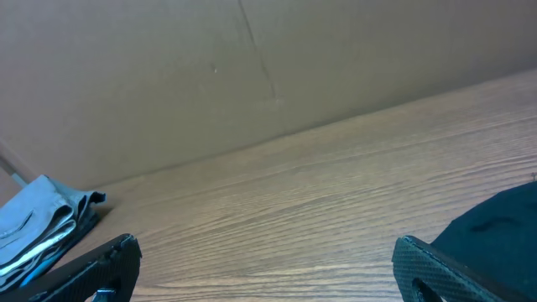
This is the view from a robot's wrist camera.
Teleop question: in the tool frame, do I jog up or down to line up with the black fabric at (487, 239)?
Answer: down
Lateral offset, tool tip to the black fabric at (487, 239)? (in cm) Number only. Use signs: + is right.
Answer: 20
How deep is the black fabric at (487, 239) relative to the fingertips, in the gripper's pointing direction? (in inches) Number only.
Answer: 5
